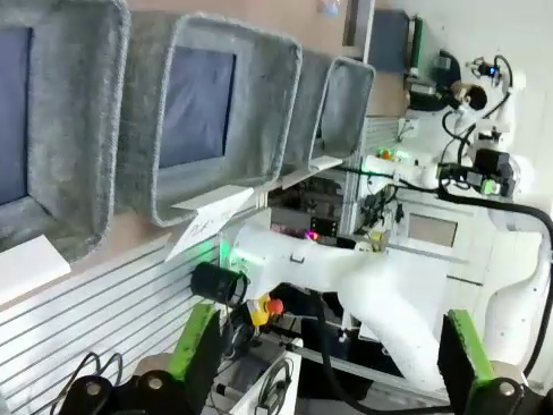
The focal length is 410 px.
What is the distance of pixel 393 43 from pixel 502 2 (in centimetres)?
168.5

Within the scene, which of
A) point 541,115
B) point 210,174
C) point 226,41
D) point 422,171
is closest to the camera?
point 226,41

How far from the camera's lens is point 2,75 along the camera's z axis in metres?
0.292

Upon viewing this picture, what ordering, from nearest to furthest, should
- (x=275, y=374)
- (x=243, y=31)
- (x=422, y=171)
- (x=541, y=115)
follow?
(x=243, y=31) → (x=275, y=374) → (x=422, y=171) → (x=541, y=115)

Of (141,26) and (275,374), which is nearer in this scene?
(141,26)

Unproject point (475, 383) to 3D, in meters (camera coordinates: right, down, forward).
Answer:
(0.053, 0.047, 0.094)

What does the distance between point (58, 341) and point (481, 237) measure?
9.925 feet

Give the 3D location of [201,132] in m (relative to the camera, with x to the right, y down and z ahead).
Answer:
(-0.108, -0.107, 0.573)

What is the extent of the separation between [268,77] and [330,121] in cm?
38.9

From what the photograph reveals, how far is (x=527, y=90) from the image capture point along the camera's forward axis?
2549 mm

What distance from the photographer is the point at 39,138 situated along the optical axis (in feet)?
1.096

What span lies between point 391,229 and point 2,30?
2456 mm

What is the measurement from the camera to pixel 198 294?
903mm

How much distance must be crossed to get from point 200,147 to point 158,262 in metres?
0.298

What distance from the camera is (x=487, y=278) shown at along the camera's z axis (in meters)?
2.938

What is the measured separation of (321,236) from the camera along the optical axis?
2.142m

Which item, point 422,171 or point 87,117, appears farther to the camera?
point 422,171

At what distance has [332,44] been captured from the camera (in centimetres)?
92.9

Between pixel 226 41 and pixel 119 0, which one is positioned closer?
pixel 119 0

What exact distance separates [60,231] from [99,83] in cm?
14.8

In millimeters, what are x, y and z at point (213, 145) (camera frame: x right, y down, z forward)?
(-95, -92, 607)

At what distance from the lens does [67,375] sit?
0.594 metres

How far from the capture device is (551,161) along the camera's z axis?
254.3 centimetres
